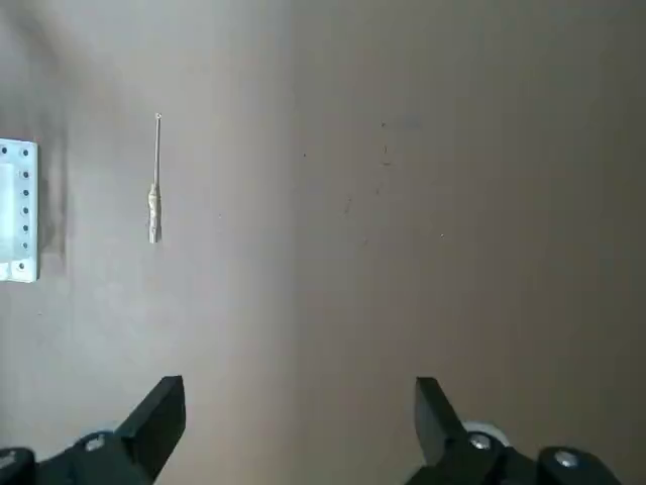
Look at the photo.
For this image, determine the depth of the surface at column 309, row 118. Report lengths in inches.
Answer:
Looks like 22.4 inches.
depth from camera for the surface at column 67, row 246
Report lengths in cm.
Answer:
61.4 centimetres from the camera.
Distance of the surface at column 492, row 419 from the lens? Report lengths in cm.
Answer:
Depth: 60.9 centimetres.
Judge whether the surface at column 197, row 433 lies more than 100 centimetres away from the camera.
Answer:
no
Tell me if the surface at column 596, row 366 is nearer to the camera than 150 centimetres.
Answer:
yes
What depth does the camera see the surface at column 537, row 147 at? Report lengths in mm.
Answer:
555 millimetres or so.
